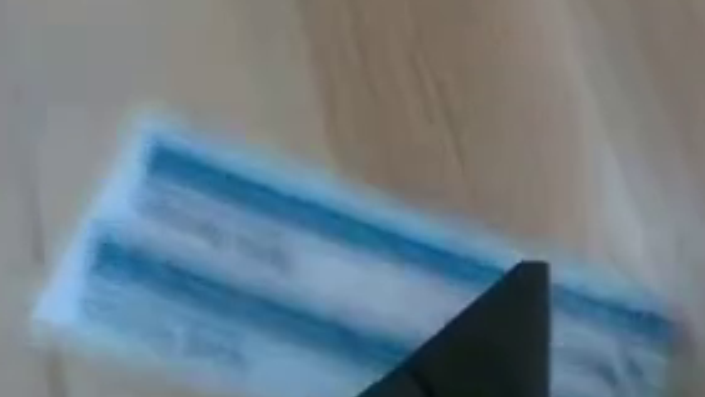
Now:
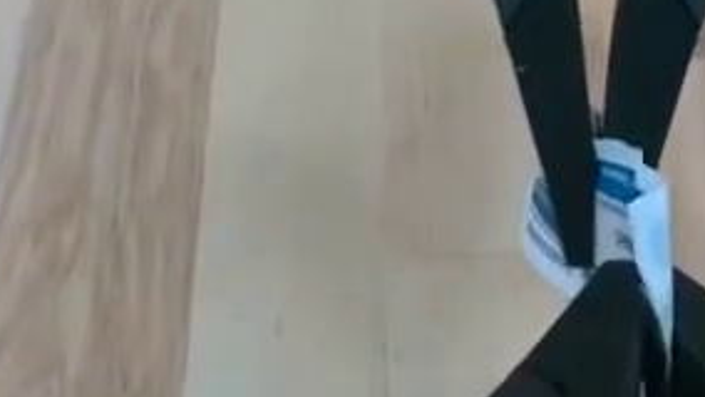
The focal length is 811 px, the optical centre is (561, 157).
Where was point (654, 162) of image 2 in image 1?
moved
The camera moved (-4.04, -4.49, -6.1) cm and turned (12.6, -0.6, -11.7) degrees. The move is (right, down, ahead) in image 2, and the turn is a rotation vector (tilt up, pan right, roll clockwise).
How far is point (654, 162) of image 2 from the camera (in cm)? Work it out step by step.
In image 1: it moved, so can't triangulate
Depth by eye ≈ 11.4 cm
